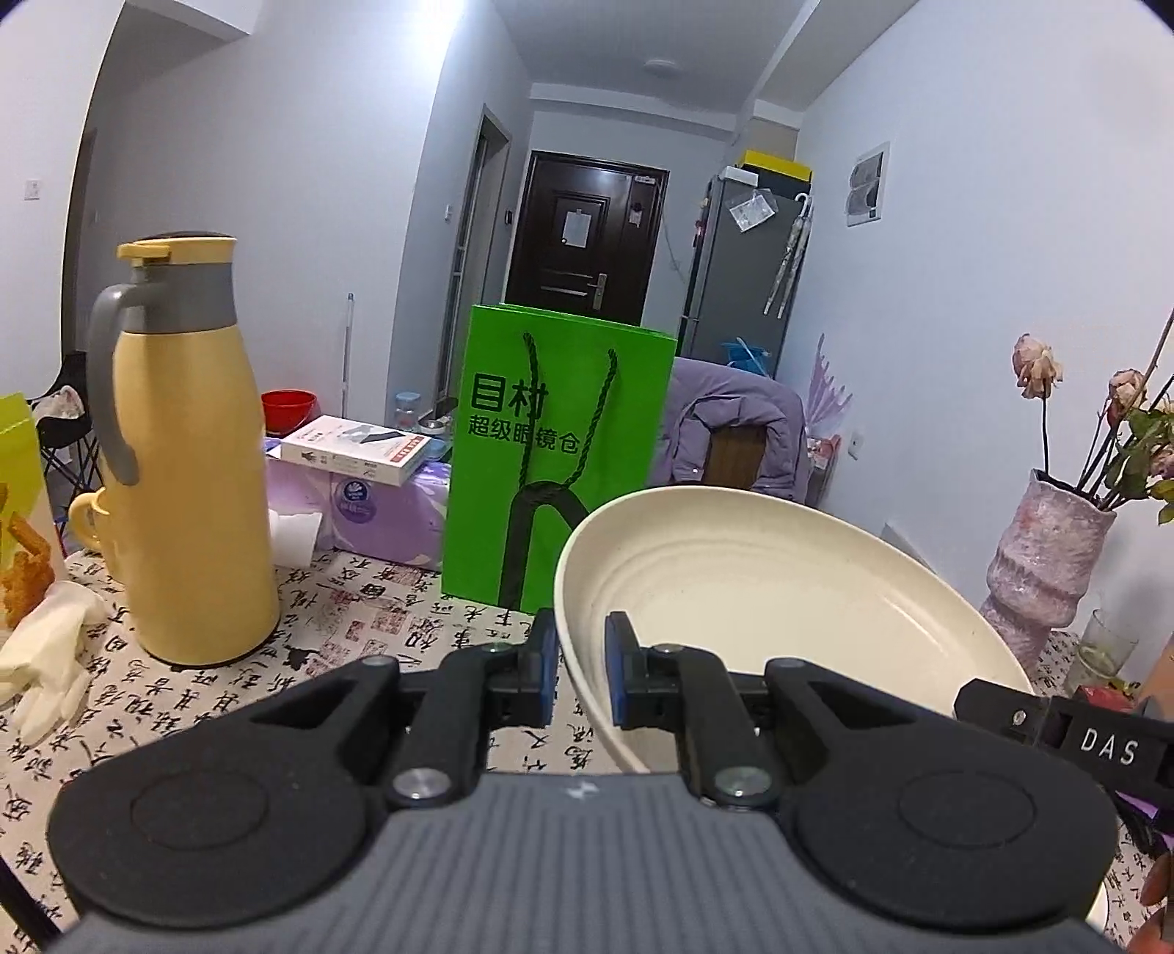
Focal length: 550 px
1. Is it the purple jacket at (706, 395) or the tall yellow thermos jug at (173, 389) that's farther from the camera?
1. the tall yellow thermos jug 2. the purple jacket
2.
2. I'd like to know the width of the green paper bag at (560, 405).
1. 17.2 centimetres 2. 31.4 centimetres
1.
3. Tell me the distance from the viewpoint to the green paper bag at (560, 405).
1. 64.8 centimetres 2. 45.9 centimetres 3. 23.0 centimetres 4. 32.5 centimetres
2.
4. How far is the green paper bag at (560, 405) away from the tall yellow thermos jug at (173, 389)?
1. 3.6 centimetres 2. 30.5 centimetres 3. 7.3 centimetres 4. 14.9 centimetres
2.
